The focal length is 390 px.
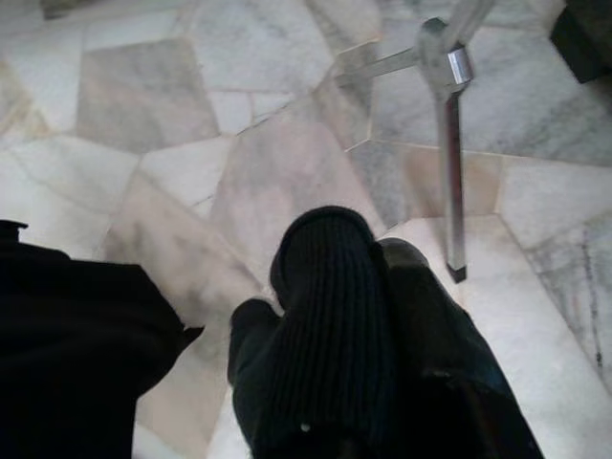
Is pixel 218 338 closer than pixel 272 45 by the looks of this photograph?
Yes

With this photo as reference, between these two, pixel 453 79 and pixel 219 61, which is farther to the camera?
pixel 219 61

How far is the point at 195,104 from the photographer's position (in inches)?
30.53

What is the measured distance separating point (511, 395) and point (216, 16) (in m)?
0.92

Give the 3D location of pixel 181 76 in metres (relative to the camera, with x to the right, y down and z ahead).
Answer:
(-0.255, -0.305, 0.797)

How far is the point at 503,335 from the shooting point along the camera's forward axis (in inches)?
25.02

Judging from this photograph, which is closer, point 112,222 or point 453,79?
point 453,79

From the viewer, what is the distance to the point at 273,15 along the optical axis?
0.82 metres

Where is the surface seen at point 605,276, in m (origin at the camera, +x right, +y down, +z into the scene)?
(0.513, 0.090, 0.657)

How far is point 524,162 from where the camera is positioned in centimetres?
71.7

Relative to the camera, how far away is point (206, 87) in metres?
0.78

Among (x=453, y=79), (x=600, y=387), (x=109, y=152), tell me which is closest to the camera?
(x=453, y=79)

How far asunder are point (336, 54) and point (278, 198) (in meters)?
0.33

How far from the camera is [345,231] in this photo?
76 millimetres

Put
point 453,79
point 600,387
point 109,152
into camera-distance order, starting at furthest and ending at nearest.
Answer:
point 109,152, point 600,387, point 453,79

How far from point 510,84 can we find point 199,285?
2.356 ft

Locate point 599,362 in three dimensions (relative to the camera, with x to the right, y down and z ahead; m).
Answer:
(0.474, 0.224, 0.621)

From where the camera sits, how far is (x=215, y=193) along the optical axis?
71.9 centimetres

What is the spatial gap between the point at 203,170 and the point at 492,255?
546 millimetres

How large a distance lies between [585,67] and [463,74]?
0.57m

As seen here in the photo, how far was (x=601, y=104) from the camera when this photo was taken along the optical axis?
762 millimetres

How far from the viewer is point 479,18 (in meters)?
0.32

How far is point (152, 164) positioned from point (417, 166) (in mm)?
503
